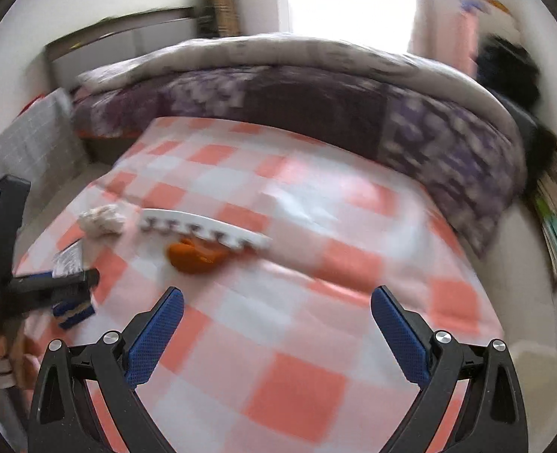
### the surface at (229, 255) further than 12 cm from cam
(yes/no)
Yes.

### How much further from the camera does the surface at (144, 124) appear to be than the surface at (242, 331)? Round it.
Roughly 36 cm.

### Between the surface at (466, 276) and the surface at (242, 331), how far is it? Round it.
Roughly 23 cm.

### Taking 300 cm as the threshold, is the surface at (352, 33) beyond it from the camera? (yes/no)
No.

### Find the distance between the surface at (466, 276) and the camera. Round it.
Roughly 18 cm.

